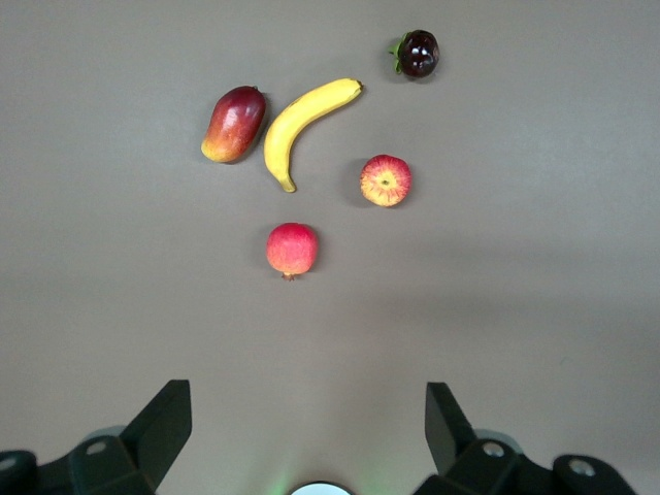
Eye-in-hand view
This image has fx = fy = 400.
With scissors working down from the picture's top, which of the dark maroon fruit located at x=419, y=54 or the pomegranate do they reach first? the dark maroon fruit
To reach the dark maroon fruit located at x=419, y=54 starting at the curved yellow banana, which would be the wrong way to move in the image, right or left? left
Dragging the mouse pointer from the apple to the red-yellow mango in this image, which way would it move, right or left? left
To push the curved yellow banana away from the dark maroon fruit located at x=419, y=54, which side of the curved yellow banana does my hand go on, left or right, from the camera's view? right
